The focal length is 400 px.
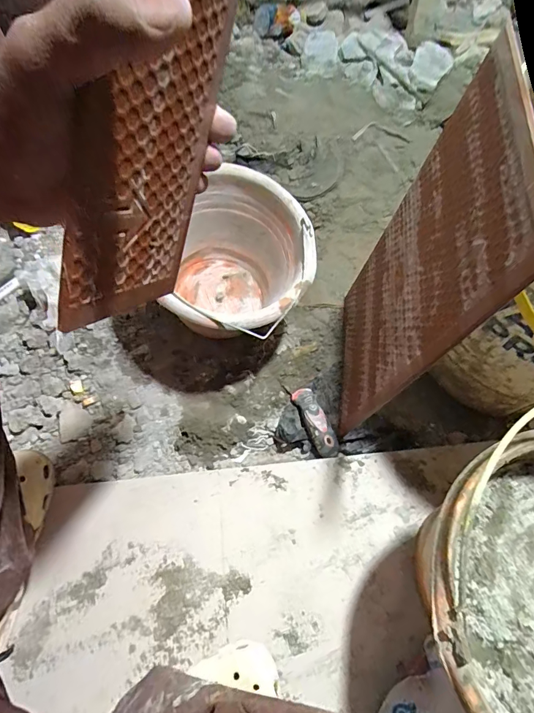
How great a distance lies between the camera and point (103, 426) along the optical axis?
1.985ft

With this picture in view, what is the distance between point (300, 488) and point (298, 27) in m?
1.13

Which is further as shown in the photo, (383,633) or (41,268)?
(41,268)

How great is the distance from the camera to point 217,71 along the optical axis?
0.25 metres

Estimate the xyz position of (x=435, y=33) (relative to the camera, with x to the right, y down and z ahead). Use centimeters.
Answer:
(43.7, -83.4, 106.9)

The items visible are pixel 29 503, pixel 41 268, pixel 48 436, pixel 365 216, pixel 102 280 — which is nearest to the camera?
pixel 102 280

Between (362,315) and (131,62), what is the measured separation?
1.507 feet

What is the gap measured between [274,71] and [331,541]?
1046 millimetres

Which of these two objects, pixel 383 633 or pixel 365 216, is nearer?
pixel 383 633

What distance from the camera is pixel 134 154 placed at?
8.40 inches

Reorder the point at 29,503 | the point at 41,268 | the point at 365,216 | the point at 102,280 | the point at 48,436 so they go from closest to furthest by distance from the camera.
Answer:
the point at 102,280 < the point at 29,503 < the point at 48,436 < the point at 41,268 < the point at 365,216

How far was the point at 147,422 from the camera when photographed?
604 mm

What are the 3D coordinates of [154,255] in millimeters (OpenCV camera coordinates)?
(-75, -66, 271)

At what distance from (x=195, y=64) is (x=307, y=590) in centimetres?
52.7

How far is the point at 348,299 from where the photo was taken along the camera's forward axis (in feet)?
2.20

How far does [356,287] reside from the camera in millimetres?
650

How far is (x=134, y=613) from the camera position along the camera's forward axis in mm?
480

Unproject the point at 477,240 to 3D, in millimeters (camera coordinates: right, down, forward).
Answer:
(166, -91, 318)

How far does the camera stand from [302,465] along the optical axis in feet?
1.78

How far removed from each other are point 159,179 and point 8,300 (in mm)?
579

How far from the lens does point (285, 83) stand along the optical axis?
3.206 feet

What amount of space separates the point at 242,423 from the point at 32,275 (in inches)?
16.43

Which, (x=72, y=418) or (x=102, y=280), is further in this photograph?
(x=72, y=418)
